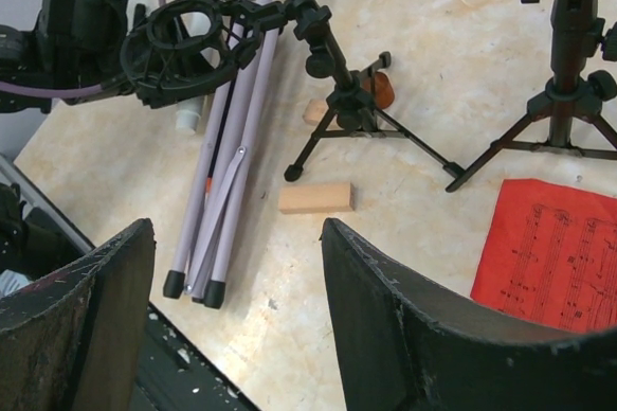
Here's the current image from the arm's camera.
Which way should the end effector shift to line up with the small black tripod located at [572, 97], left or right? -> Right.
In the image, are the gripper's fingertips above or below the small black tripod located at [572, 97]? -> Below.
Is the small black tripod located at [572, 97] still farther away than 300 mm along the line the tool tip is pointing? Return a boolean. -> False
